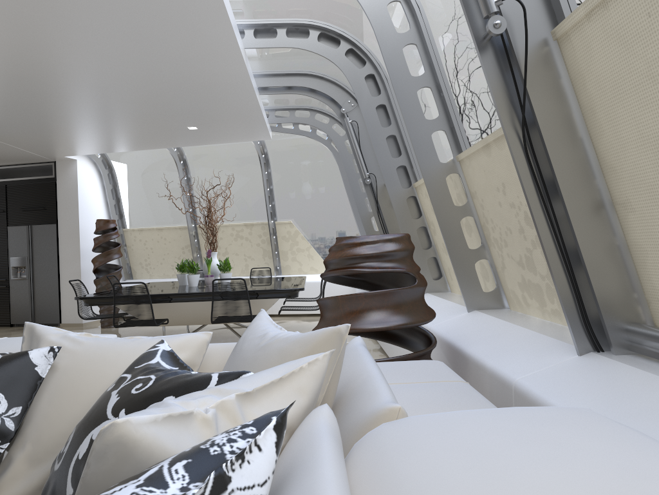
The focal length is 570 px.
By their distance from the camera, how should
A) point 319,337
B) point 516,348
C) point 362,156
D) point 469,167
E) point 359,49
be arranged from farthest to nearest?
point 362,156
point 359,49
point 469,167
point 516,348
point 319,337

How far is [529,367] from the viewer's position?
2271 mm

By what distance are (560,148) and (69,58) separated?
4402 mm

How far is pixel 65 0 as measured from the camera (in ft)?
12.6

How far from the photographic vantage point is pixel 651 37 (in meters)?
1.59

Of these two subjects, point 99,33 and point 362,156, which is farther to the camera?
point 362,156

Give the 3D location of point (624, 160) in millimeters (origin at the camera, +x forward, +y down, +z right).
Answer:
(1910, -290, 988)

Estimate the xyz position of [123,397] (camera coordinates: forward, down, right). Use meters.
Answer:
(1.33, 0.35, -0.48)

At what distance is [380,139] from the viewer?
525 cm

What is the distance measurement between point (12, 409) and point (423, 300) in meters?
1.98

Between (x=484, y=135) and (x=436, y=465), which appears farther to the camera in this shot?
(x=484, y=135)

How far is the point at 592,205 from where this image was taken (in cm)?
210

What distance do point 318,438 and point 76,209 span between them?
1008 cm

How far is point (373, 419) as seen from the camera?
3.69 feet

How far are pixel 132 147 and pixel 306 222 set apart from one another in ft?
10.5

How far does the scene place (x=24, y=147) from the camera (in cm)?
869

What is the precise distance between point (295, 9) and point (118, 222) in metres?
7.38

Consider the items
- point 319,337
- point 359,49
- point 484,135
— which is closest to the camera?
point 319,337

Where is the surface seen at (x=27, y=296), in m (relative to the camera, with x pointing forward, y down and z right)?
(10.13, 0.87, -5.35)

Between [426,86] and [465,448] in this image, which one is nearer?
[465,448]

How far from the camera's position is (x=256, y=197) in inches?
410

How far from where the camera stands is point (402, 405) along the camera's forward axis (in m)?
1.73

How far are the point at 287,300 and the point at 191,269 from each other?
5.12ft
